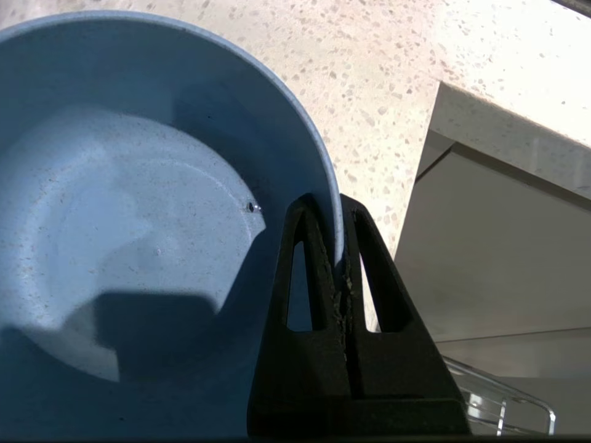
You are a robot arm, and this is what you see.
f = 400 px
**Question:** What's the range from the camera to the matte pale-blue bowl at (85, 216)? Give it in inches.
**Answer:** Approximately 6.0 inches

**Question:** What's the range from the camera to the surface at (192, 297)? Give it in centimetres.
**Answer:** Approximately 15.5 centimetres

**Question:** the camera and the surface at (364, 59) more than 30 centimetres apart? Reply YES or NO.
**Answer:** NO

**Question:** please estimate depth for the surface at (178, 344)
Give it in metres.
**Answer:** Approximately 0.152 metres

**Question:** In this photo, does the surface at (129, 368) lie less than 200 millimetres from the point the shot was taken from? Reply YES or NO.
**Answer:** YES

